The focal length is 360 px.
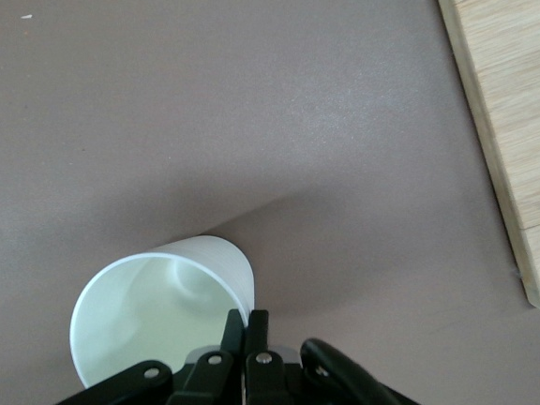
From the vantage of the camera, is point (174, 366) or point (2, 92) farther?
point (2, 92)

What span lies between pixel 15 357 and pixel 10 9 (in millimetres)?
214

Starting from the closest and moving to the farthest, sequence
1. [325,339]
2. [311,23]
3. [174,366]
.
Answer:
[174,366] < [311,23] < [325,339]

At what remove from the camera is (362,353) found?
0.229 m

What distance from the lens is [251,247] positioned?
0.223 meters

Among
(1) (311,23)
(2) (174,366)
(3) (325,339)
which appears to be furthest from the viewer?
(3) (325,339)

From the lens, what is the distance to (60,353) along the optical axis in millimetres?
232

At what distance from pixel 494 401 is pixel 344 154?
186mm

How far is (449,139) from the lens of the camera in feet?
0.700

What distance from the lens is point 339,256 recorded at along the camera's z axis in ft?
0.730

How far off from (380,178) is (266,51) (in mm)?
100

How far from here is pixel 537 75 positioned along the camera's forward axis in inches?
7.62

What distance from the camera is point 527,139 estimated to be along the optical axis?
0.197 meters

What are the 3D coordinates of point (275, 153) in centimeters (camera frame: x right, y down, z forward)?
(0.3, -2.9, 21.6)

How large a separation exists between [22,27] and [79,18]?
34mm

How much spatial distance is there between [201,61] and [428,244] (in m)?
0.175

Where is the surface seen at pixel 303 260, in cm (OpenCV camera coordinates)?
(2.0, 3.5, 22.3)

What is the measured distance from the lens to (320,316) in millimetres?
227

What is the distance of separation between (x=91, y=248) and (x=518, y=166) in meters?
0.255

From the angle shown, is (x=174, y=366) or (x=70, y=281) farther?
(x=70, y=281)

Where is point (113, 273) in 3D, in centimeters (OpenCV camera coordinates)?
(-6.9, 3.1, 16.0)

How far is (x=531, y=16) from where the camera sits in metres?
0.191
